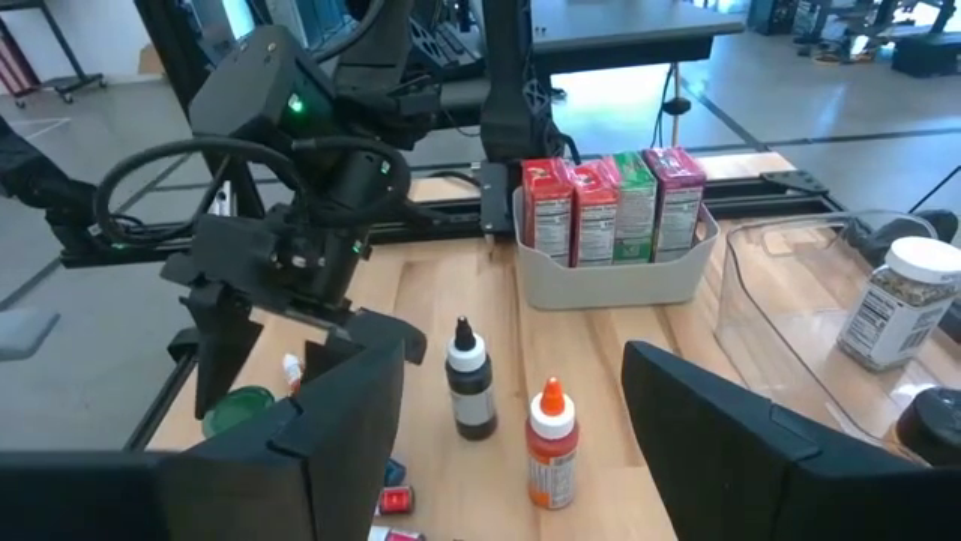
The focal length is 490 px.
Q1. If the photo were mistakenly rotated 180 degrees and then flipped top-to-bottom, which side of centre would the jar be on, left or right?
A1. left

Q2. In OpenGL-style texture coordinates with v = 0 at the bottom of the image, which has the greater v, the jar or the white lid at (551, 427)?
A2. the jar

Q3. Which way do you tap the white lid at (551, 427), right or left in this view, to close the gap between it and the jar?
A3. right

Q4. Shifting my gaze from the white lid at (551, 427) to the green lid at (245, 400) in this shot, do my eyes move left or right?
A4. left

